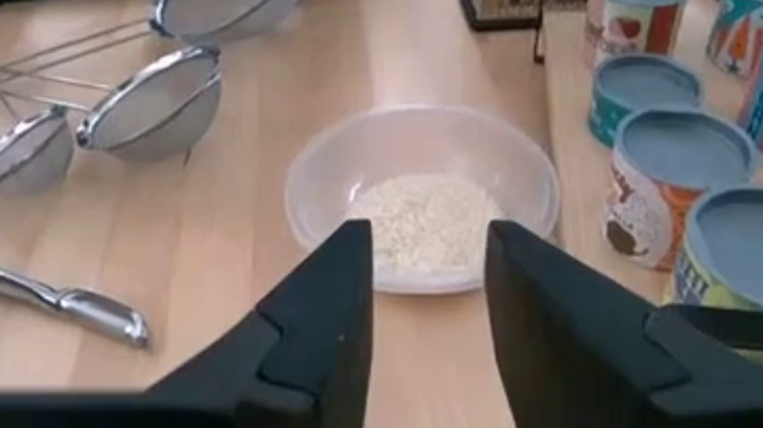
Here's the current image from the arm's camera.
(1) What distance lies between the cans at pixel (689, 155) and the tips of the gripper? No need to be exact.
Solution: 27 centimetres
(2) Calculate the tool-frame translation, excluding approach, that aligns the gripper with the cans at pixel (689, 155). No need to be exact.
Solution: right: 14 centimetres / down: 6 centimetres
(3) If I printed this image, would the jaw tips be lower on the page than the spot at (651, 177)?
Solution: yes
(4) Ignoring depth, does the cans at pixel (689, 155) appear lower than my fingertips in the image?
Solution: no
